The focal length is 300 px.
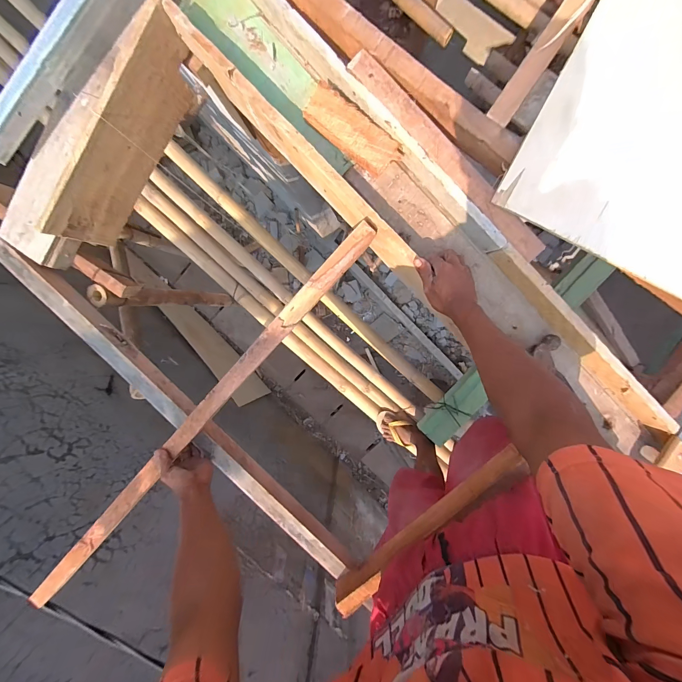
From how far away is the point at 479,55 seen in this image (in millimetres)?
1568

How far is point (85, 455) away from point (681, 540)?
6.978 ft

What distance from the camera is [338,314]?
118.5cm

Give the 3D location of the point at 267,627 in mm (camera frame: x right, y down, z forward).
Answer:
(-422, 1637, 1736)

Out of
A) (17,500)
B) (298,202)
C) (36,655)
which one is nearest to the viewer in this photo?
(36,655)

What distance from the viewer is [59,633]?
1.01 m

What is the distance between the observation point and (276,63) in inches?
21.79

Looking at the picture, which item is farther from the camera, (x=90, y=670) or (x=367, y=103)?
(x=90, y=670)

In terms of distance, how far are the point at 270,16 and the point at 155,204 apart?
919 mm

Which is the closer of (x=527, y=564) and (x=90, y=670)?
(x=527, y=564)

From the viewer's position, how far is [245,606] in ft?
5.65

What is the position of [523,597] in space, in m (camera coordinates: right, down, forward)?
(0.217, 0.306, 0.363)

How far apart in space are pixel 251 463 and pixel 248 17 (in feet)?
2.82

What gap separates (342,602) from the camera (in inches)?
24.88

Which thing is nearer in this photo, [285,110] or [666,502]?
[666,502]

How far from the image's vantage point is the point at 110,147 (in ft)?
1.91

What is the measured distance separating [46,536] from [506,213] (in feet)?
6.31

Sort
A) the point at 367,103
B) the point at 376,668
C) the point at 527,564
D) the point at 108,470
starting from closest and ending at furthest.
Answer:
the point at 376,668 < the point at 527,564 < the point at 367,103 < the point at 108,470

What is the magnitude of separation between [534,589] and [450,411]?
78.2 cm

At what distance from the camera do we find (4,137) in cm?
52.9

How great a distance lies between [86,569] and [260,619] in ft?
3.28

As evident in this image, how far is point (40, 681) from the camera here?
94.0cm

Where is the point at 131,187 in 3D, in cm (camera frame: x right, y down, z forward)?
(-45.8, -33.4, 66.4)
